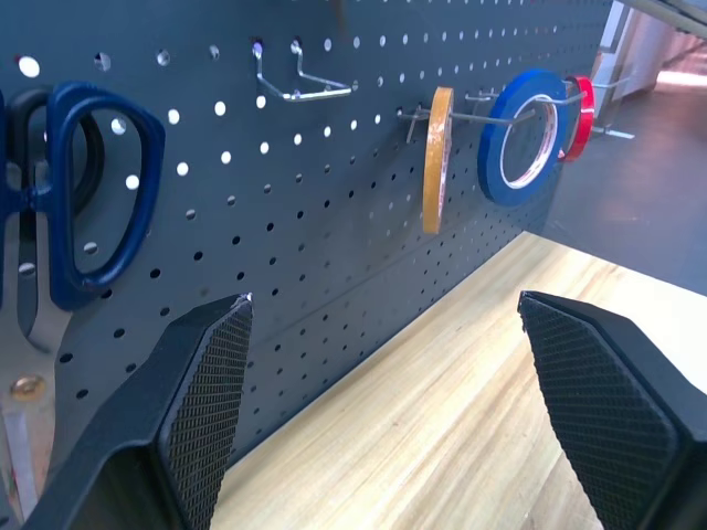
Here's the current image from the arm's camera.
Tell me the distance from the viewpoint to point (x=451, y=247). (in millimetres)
472 millimetres
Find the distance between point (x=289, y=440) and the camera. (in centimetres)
34.0 centimetres
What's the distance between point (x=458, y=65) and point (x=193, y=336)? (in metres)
0.325 metres
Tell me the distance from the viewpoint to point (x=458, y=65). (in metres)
0.334 metres
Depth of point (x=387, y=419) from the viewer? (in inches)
14.2 inches
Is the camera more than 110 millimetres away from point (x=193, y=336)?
nope
